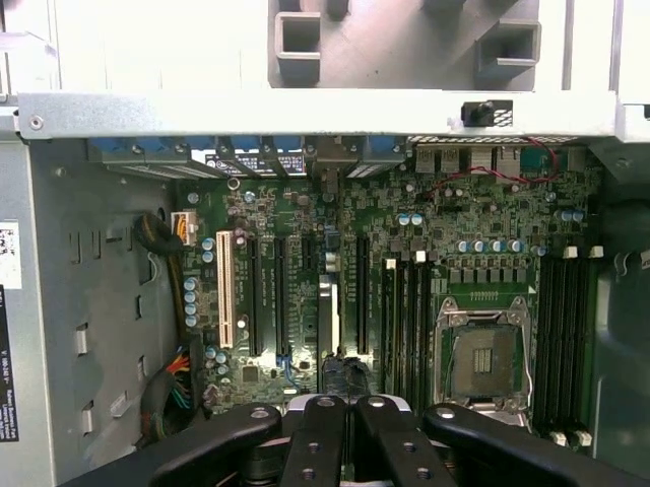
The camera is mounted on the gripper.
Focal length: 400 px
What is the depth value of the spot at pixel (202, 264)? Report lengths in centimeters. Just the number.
30.0
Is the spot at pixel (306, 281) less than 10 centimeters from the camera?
nope
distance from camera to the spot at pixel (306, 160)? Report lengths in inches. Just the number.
7.9
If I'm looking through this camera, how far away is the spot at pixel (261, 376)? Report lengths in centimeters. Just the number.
31.0
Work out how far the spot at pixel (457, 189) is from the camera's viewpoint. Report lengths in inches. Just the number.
11.6
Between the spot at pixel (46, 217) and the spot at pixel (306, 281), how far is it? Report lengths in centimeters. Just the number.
17.9
